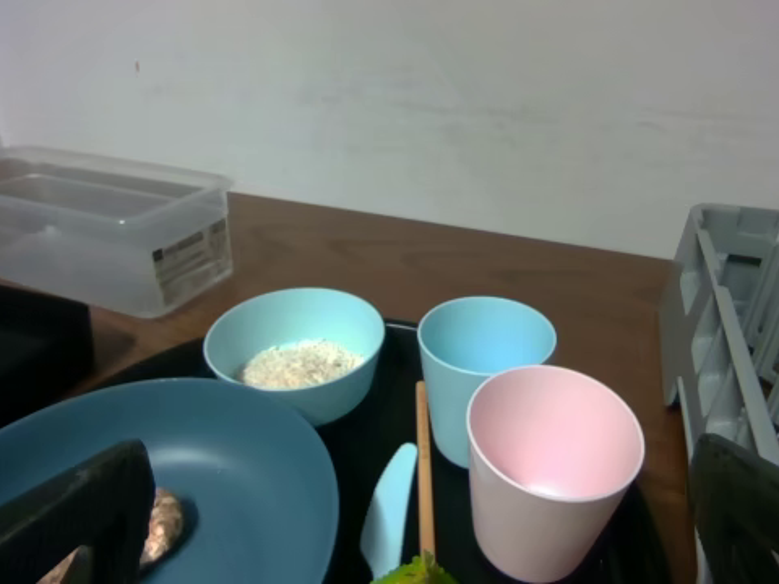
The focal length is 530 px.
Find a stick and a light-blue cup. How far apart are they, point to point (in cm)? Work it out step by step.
Stick: at (427, 529), depth ≈ 27.1 cm
Light-blue cup: at (484, 334), depth ≈ 32.5 cm
Gap in the image plane ≈ 10.3 cm
Depth gap = 32.5 − 27.1 = 5.4 cm
Total distance = √(gap in the image plane² + depth gap²) = √(10.3² + 5.4²) = 11.6 cm
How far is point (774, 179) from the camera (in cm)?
51.1
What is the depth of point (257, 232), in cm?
63.4
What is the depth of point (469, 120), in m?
0.589
